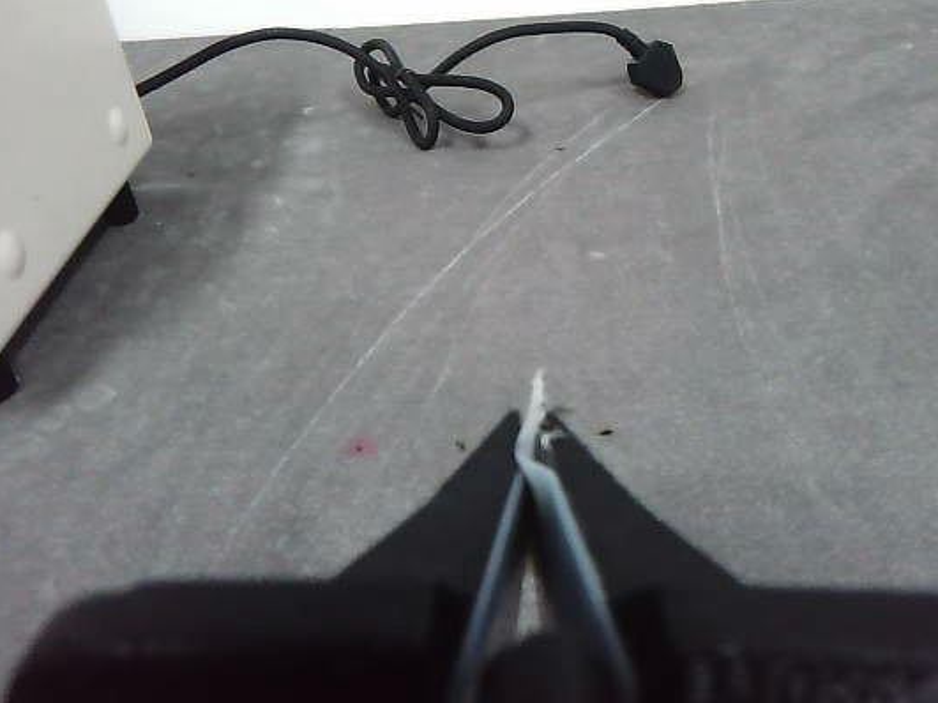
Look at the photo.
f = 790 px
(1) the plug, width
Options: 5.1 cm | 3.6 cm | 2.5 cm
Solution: 3.6 cm
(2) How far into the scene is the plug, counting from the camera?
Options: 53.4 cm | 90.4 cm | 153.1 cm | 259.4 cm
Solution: 53.4 cm
